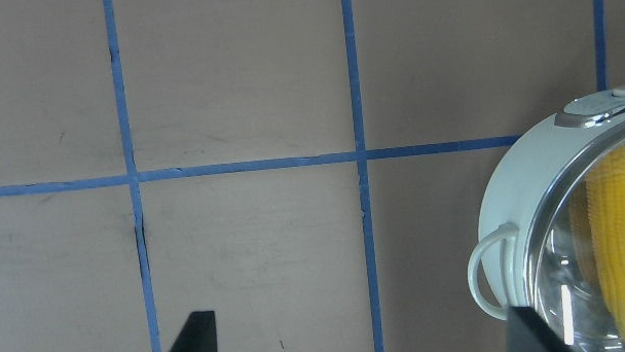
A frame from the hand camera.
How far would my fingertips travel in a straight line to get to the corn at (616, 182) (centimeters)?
I'd put it at 31.5 centimeters.
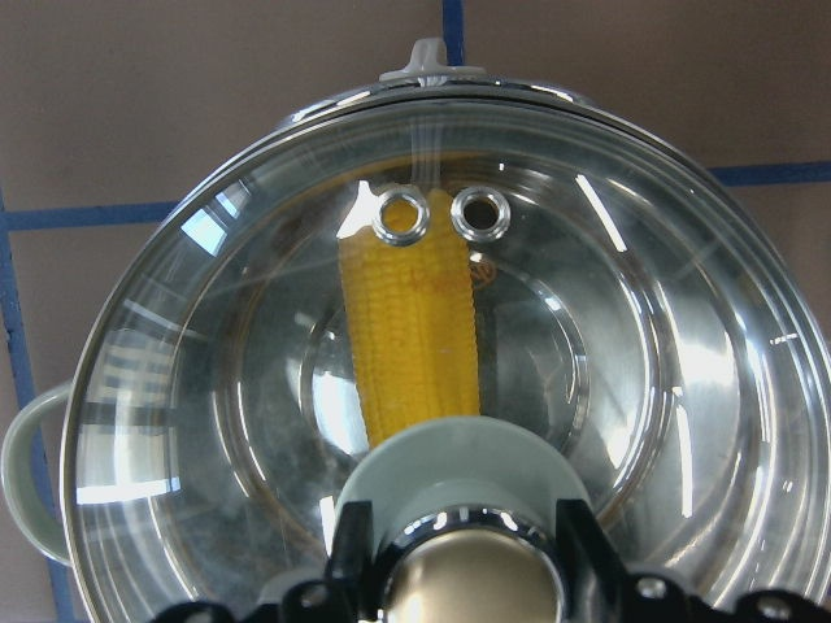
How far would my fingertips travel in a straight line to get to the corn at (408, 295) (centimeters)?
I'd put it at 8.8 centimeters.
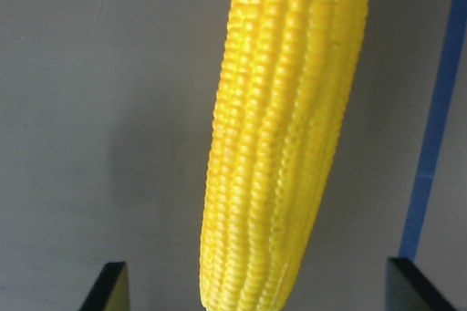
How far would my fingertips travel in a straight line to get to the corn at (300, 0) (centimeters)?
I'd put it at 10.0 centimeters.
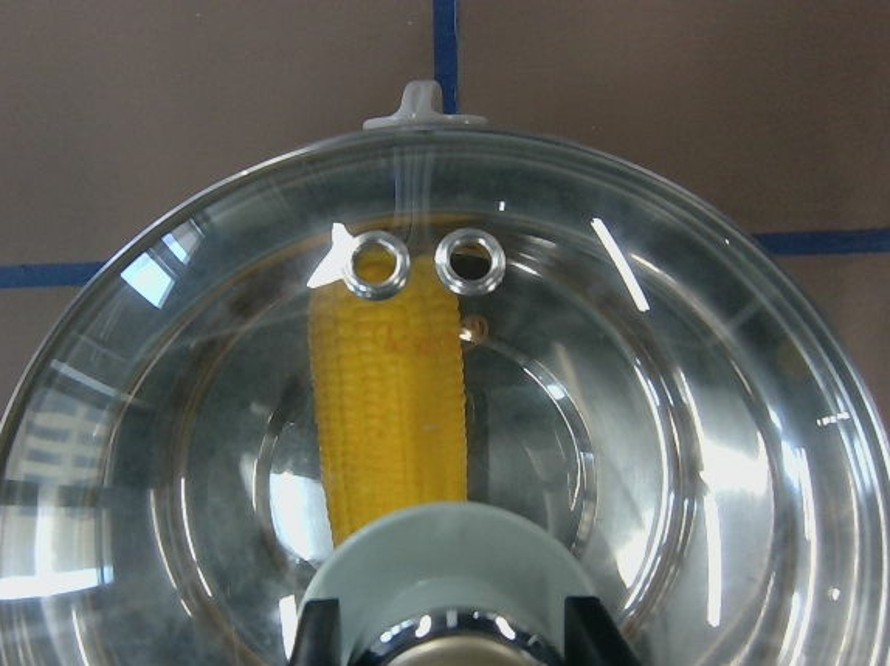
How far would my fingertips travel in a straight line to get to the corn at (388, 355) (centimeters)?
I'd put it at 8.9 centimeters.
